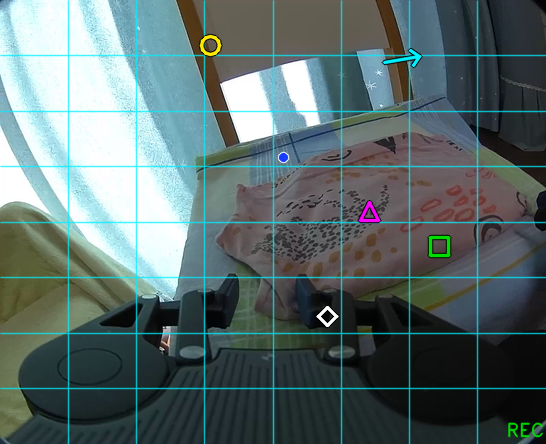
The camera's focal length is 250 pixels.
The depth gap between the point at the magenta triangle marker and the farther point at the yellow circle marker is 16.5 centimeters.
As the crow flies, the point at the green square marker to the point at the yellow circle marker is 45.8 centimeters.
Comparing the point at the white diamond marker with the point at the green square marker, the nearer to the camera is the point at the white diamond marker.
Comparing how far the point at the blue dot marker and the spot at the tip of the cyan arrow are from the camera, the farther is the spot at the tip of the cyan arrow.
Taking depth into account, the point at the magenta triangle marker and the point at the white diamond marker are 12.4 centimeters apart.
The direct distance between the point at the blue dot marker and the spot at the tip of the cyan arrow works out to 83.9 centimeters.
